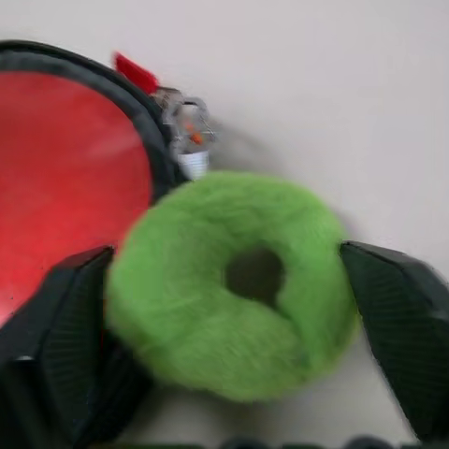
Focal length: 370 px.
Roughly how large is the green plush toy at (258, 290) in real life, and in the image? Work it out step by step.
Real size ≈ 6.0 cm
Edge pixels: (120, 253), (355, 316)
Size in the image = √((355 − 120)² + (316 − 253)²) = 243 px
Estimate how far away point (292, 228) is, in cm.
10.0
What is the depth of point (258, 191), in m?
0.10
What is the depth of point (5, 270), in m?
0.11
